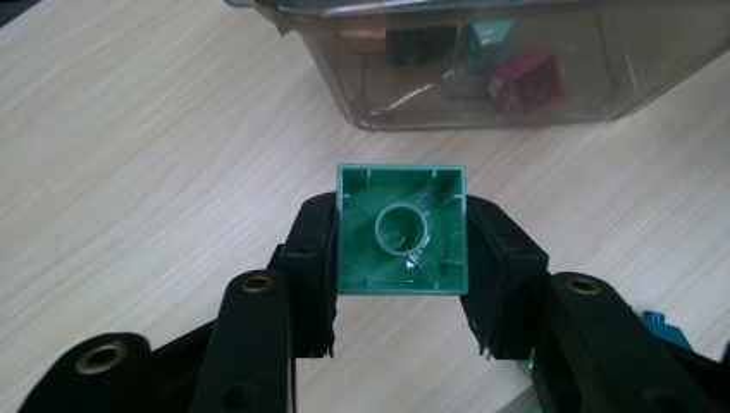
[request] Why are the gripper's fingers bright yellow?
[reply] They aren't yellow; they're black.
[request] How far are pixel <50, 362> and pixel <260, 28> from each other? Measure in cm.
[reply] 27.5
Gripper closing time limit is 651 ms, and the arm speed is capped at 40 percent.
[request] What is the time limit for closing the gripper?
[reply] 651 ms
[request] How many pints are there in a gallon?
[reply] There are 8 pints in a gallon.
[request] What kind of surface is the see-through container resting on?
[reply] A light wood-grain surface
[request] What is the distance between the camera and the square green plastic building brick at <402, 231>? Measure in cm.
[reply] 9.9
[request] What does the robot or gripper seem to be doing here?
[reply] It seems to be picking up toy bricks and moving them to or from a plastic container.
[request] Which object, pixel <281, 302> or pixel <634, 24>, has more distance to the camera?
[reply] pixel <634, 24>
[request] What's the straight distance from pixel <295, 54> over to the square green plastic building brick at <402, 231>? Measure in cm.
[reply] 23.2
